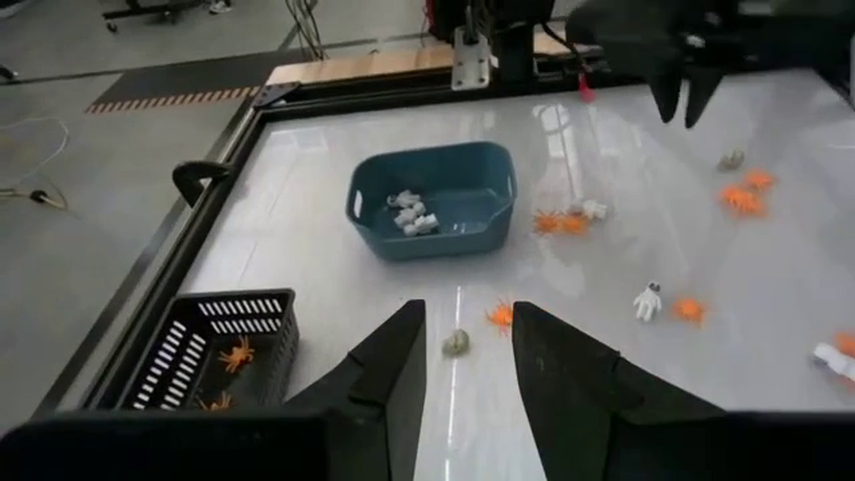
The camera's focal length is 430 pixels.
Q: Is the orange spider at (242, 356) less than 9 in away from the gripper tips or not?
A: Nope.
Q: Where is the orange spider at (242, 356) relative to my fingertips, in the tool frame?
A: 6.9 in to the left; 6.4 in down; 8.7 in forward.
